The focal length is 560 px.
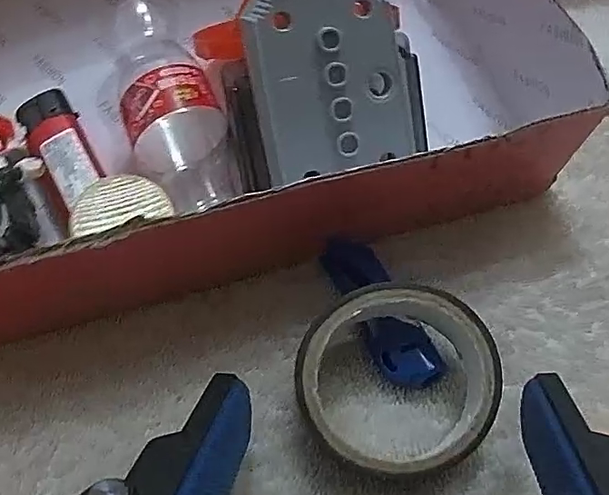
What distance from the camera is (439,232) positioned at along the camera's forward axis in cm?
17.6

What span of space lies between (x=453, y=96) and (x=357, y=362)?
112 mm

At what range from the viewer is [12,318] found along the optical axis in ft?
0.46

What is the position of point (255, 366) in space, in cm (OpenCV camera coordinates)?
(-1.4, 3.2, 15.0)

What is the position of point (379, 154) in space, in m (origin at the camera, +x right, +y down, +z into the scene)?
(0.022, -0.027, 0.159)

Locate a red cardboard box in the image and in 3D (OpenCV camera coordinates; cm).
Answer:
[209,265], at (-2.6, 0.5, 15.0)

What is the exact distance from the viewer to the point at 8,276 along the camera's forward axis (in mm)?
119

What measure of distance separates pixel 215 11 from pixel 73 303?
133 millimetres

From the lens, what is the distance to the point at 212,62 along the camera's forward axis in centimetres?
17.1

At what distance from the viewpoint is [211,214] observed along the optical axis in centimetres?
12.6

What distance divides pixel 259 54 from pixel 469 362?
3.81 inches

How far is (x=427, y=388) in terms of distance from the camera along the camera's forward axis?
14.4 centimetres

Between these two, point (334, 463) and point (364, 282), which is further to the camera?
point (364, 282)

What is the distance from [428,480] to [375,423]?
0.80 inches

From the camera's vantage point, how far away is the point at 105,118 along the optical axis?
0.19 m

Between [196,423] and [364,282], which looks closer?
[196,423]

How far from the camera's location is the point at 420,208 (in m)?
0.16

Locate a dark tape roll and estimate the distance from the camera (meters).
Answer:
[397, 383], 0.142 meters

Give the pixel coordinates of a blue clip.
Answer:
(386, 324)

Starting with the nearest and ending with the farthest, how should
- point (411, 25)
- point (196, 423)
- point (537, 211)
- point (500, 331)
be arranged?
point (196, 423) → point (500, 331) → point (537, 211) → point (411, 25)
